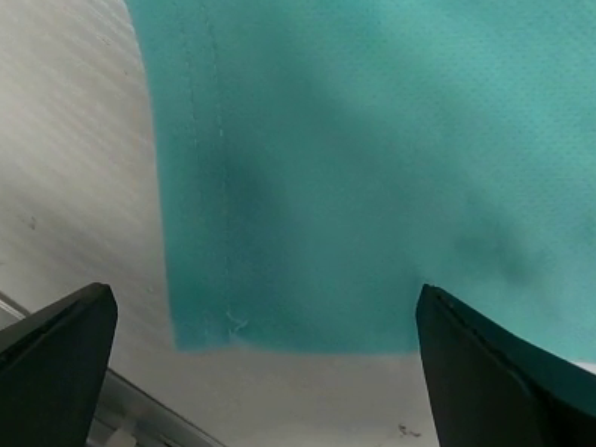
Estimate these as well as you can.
What's the remaining forward stroke to the cloth at 482,82?
A: 3.1 centimeters B: 1.7 centimeters
Answer: A
In which lateral direction, left or right, does the cloth at 482,82 sit relative to the gripper?
A: left B: right
Answer: B
